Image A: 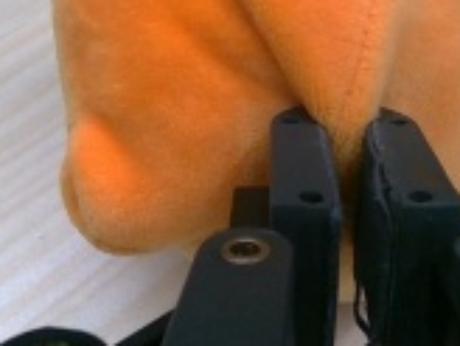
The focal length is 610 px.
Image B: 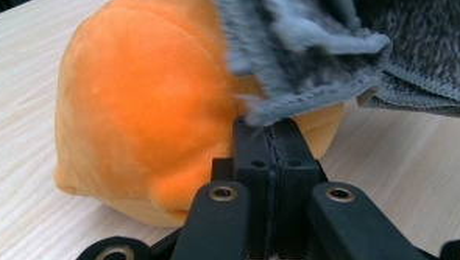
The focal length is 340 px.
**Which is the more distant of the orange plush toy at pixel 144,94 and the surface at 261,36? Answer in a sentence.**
When the orange plush toy at pixel 144,94 and the surface at 261,36 are compared by camera distance, the farther is the orange plush toy at pixel 144,94.

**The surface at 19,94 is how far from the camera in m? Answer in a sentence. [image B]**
The depth at the surface at 19,94 is 0.267 metres.

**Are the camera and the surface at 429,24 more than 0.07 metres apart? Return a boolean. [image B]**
True

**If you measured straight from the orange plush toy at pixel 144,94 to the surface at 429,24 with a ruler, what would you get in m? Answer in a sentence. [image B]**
As the crow flies, the orange plush toy at pixel 144,94 to the surface at 429,24 is 0.106 metres.

